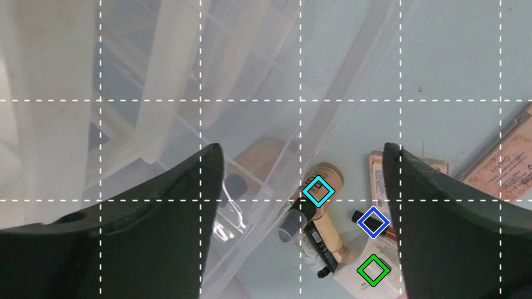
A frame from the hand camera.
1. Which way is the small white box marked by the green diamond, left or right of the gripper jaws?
Confirmed: right.
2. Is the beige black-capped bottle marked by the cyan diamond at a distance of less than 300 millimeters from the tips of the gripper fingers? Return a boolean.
True
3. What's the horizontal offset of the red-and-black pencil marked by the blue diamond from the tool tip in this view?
Just about 74 millimeters right.
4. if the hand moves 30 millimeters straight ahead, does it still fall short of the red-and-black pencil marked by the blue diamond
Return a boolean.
True
